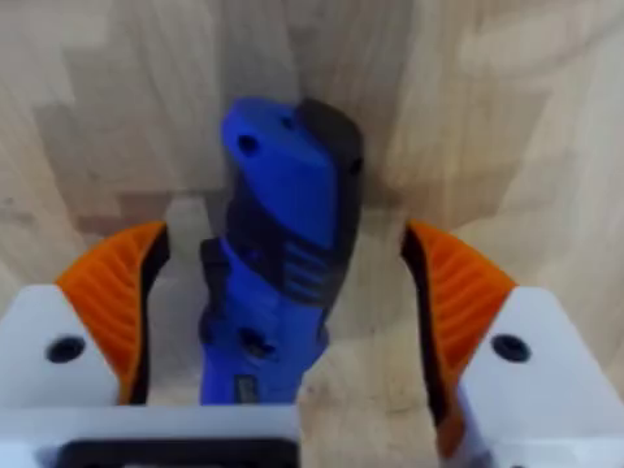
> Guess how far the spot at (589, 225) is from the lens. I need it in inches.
about 8.2 inches
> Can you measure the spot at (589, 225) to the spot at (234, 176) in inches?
about 5.9 inches
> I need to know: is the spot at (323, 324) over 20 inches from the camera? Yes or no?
no
